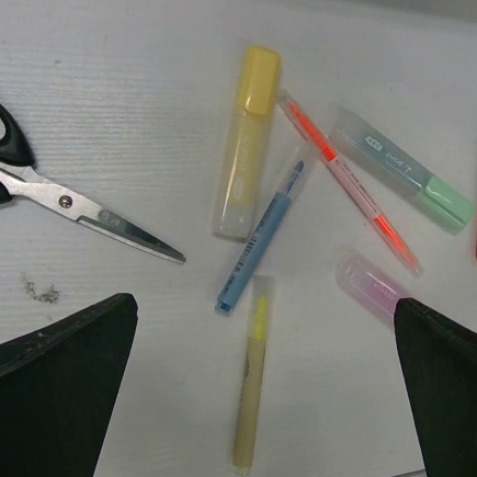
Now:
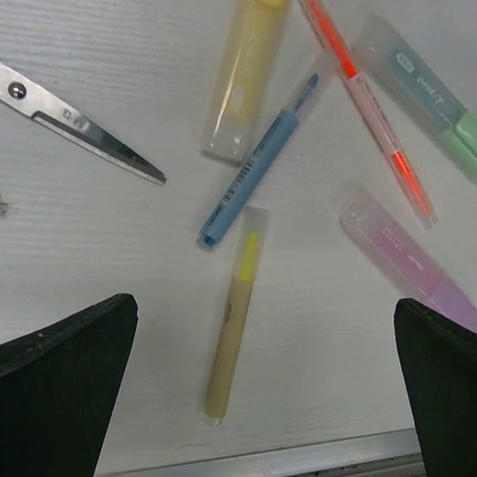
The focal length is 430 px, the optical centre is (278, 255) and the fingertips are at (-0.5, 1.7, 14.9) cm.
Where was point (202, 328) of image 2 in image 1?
[225, 386]
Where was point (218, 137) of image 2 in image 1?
[226, 220]
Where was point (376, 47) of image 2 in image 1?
[348, 134]
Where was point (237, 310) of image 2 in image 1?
[254, 365]
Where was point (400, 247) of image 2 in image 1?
[392, 296]
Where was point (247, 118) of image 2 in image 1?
[248, 203]
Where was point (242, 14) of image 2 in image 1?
[237, 124]
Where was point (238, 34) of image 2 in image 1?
[235, 139]
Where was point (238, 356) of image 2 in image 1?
[259, 409]
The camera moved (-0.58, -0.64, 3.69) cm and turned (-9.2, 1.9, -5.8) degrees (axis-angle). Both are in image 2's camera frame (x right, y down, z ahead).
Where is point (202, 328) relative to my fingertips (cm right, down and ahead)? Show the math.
Same point in image 1: (225, 386)
Lens distortion: small
With the camera's turn undone = (225, 386) rotated by (9.2, -1.9, 5.8) degrees = (203, 308)
Disparity in y = 308 - 328 = -20 px
Pixels from centre = 308 - 255 = 53 px
Depth = (focal length × move down - pixels from centre × move ahead) / disparity = (430 × (-0.64) - 53 × 3.69) / (-20) = (-275.2 - 195.57) / (-20) = -470.77 / (-20) = 23.5 cm
Right of the camera = (x - centre x) × depth / focal length = (202 - 278) × 23.5 / 430 = -4.2 cm
Down from the camera = (y - centre y) × depth / focal length = (328 - 255) × 23.5 / 430 = 4.0 cm
From the fingertips = (right, down, depth) - fingertips = (-4.2, 4.0, 23.5) - (-0.5, 1.7, 14.9) = (-3.7, 2.3, 8.6) cm
Between the fingers? no
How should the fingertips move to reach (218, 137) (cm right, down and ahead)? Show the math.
Same point in image 1: (226, 220)
Lens distortion: small
With the camera's turn undone = (226, 220) rotated by (9.2, -1.9, 5.8) degrees = (217, 143)
Disparity in y = 143 - 137 = 6 px, too small to triangulate
Depth by eye ≈ 20.7 cm
Right of the camera = (x - centre x) × depth / focal length = (218 - 278) × 20.7 / 430 = -2.9 cm
Down from the camera = (y - centre y) × depth / focal length = (137 - 255) × 20.7 / 430 = -5.7 cm
From the fingertips = (right, down, depth) - fingertips = (-2.9, -5.7, 20.7) - (-0.5, 1.7, 14.9) = (-2.4, -7.4, 5.8) cm
Between the fingers? no
